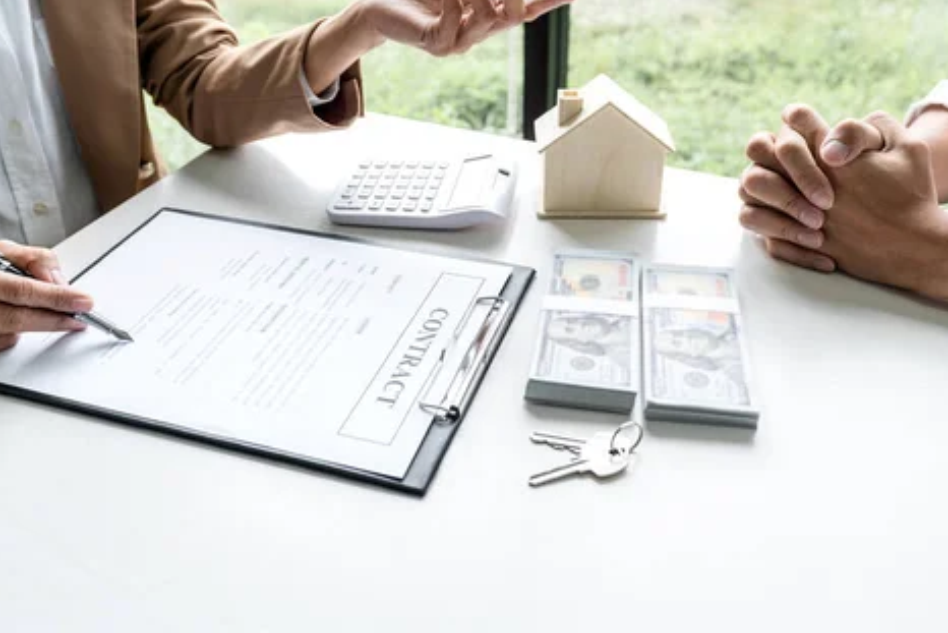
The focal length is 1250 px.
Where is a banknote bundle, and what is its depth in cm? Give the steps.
Position in the image: (694, 349)
Endpoints: (676, 267), (711, 422)
Apparent size = √((711 − 676)² + (422 − 267)²) = 159 px
Real size ≈ 9.5 cm
Depth = focal length × real size ÷ apparent size = 1250 × 9.5 ÷ 159 = 74.7 cm
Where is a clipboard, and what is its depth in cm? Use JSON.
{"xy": [442, 412], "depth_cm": 69.9}
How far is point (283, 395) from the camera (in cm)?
71.6
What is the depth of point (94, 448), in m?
0.69
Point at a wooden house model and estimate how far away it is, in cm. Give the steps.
Position in the image: (601, 155)
Endpoints: (588, 84), (615, 216)
Apparent size = √((615 − 588)² + (216 − 84)²) = 135 px
Real size ≈ 9.6 cm
Depth = focal length × real size ÷ apparent size = 1250 × 9.6 ÷ 135 = 88.9 cm
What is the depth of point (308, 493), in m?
0.66
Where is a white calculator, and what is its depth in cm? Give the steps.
Position in the image: (426, 192)
Endpoints: (332, 198), (515, 184)
Apparent size = √((515 − 332)² + (198 − 184)²) = 184 px
Real size ≈ 13.3 cm
Depth = focal length × real size ÷ apparent size = 1250 × 13.3 ÷ 184 = 90.4 cm
